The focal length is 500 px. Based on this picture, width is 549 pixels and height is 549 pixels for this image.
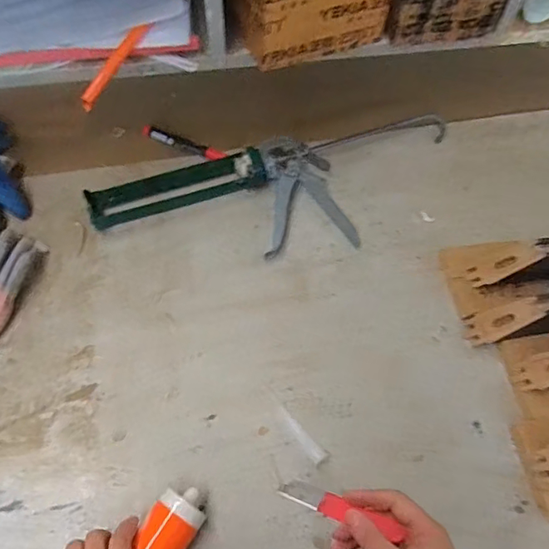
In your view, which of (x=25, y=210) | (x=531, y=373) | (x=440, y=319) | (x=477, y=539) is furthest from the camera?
(x=25, y=210)

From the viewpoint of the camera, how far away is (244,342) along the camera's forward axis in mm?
594

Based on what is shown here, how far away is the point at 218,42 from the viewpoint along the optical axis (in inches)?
22.60

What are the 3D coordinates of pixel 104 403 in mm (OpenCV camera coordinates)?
(-191, 145, 556)

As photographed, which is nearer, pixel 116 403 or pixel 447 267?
pixel 116 403

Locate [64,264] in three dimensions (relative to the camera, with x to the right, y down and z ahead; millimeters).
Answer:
(-271, -13, 639)

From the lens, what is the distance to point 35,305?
0.612 meters

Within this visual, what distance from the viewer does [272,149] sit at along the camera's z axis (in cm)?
69.3

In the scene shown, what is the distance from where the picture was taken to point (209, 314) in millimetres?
607

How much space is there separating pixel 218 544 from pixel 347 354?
0.245 metres

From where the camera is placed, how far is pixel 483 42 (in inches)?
25.20

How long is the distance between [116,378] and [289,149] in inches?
15.10

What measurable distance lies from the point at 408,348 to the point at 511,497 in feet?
0.606

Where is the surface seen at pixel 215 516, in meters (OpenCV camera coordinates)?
(-0.060, 0.247, 0.507)

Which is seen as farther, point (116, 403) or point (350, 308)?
point (350, 308)

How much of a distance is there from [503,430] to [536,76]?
642 millimetres

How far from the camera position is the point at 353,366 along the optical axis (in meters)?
0.585

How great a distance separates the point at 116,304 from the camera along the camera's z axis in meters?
0.616

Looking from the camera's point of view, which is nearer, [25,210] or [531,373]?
[531,373]

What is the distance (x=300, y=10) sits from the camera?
0.537 m

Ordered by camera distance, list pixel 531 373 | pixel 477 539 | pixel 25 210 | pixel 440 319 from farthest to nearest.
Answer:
pixel 25 210
pixel 440 319
pixel 531 373
pixel 477 539

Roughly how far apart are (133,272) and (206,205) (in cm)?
13.4

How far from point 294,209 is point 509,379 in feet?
1.112
